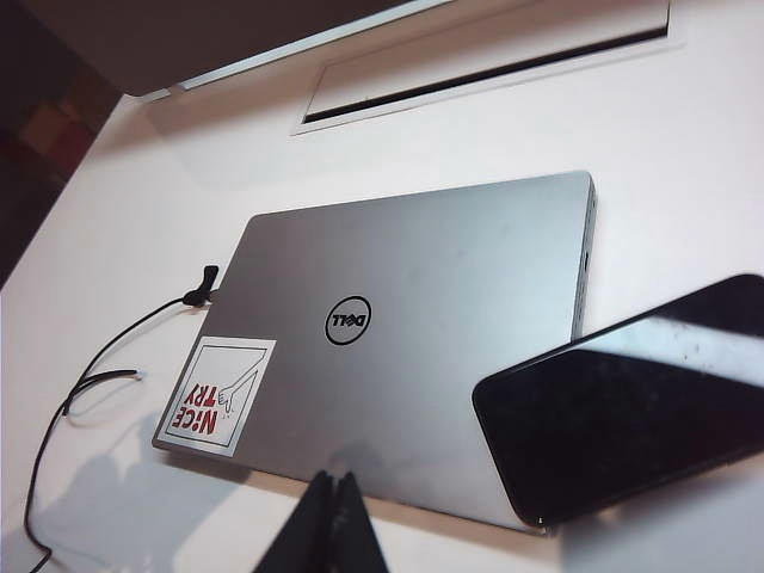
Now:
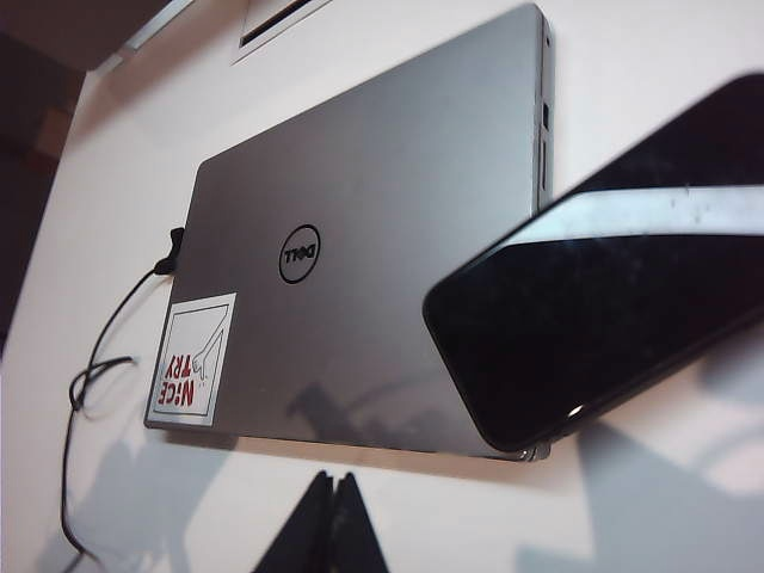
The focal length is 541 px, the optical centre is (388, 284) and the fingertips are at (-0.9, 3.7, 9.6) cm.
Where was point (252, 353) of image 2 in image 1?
[286, 399]
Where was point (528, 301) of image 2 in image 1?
[565, 407]
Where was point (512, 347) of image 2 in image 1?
[548, 443]
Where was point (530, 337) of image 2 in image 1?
[564, 437]
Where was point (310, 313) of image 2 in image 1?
[352, 376]
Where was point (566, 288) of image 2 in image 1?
[597, 403]
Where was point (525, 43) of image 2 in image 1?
[577, 204]
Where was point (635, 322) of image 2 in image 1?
[649, 441]
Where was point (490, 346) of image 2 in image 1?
[529, 438]
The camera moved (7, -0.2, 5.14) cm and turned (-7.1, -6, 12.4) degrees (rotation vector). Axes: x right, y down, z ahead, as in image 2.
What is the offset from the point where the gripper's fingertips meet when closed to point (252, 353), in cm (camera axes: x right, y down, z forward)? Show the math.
Match in image 1: (286, 399)
Lens distortion: small
With the camera's turn undone = (286, 399) rotated by (7.1, 6, -12.4) degrees = (364, 342)
Shift in x = 364 - 252 = 112 px
Pixels from centre = 364 - 388 = -24 px
Depth = (focal length * move right - pixels from centre * move ahead) / shift = (541 * 7 - (-24) * 5.14) / 112 = (3787 - (-123.36)) / 112 = 3910.36 / 112 = 34.9 cm
Right of the camera = (x - centre x) * depth / focal length = (252 - 388) * 34.9 / 541 = -8.8 cm
Down from the camera = (y - centre y) * depth / focal length = (353 - 284) * 34.9 / 541 = 4.5 cm
From the fingertips = (right, down, depth) - fingertips = (-8.8, 4.5, 34.9) - (-0.9, 3.7, 9.6) = (-7.9, 0.8, 25.3) cm
Is that point where the fingertips would close? no
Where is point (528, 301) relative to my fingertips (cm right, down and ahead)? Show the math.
Match in image 1: (565, 407)
Lens distortion: small
With the camera's turn undone = (565, 407) rotated by (7.1, 6, -12.4) degrees = (642, 294)
Shift in x = 642 - 528 = 114 px
Pixels from centre = 642 - 388 = 254 px
Depth = (focal length * move right - pixels from centre * move ahead) / shift = (541 * 7 - 254 * 5.14) / 114 = (3787 - 1305.56) / 114 = 2481.44 / 114 = 21.8 cm
Right of the camera = (x - centre x) * depth / focal length = (528 - 388) * 21.8 / 541 = 5.6 cm
Down from the camera = (y - centre y) * depth / focal length = (301 - 284) * 21.8 / 541 = 0.7 cm
From the fingertips = (right, down, depth) - fingertips = (5.6, 0.7, 21.8) - (-0.9, 3.7, 9.6) = (6.5, -3.0, 12.2) cm
Is that point where the fingertips would close? no
